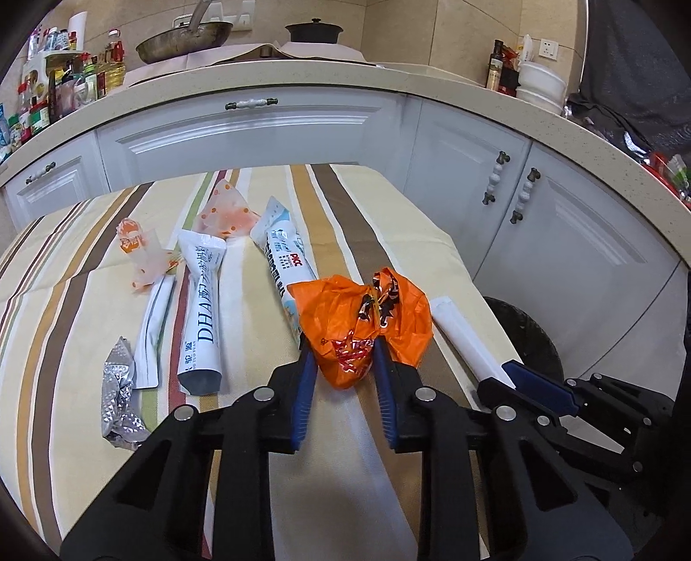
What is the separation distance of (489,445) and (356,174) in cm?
36.9

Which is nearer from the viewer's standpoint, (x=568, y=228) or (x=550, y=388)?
(x=550, y=388)

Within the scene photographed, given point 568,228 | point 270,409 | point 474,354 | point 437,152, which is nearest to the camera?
point 270,409

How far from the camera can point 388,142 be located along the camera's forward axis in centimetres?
69.4

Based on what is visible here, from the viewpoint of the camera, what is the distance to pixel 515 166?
402 millimetres

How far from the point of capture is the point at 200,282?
0.454 ft

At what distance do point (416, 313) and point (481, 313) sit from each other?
81 mm

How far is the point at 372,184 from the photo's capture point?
1.122ft

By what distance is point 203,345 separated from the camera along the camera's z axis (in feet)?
0.372

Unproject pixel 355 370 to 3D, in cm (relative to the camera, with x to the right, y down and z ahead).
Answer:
(0.4, 4.1, 11.5)

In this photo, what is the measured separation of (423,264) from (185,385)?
19.8 centimetres

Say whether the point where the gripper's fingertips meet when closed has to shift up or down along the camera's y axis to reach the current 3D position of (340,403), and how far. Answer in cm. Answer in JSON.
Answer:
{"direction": "down", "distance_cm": 3.2}

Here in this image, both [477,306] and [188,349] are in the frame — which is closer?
[188,349]

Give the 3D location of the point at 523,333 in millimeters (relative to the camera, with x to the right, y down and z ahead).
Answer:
(350, 109, 438)

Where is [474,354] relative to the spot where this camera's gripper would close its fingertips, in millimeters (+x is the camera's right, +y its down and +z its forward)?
(80, 12, 18)

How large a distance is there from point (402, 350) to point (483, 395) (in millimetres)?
60

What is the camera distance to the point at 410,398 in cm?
7.9

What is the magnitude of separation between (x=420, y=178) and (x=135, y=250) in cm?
68.7

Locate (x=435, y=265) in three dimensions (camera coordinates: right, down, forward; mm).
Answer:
(78, -12, 225)

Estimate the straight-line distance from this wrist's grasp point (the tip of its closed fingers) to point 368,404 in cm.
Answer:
3.5

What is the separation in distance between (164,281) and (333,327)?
143 millimetres

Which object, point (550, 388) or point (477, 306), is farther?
point (477, 306)

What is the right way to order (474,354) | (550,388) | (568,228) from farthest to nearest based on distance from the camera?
(568,228)
(474,354)
(550,388)

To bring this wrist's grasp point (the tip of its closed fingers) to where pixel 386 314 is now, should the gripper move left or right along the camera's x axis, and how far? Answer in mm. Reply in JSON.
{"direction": "right", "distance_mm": 20}

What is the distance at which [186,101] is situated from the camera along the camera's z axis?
401 mm

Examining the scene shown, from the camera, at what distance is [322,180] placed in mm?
338

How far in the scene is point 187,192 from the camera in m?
0.294
